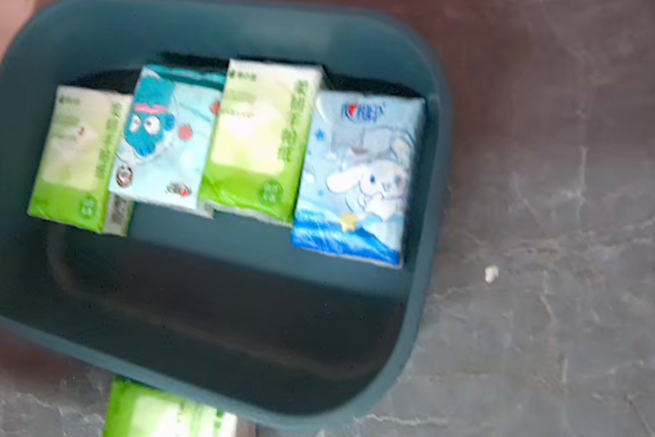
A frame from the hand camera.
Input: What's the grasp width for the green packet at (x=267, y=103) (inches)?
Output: 1.9 inches
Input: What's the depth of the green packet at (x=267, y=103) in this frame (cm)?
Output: 28.4 centimetres
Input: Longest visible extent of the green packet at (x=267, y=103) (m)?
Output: 0.073 metres
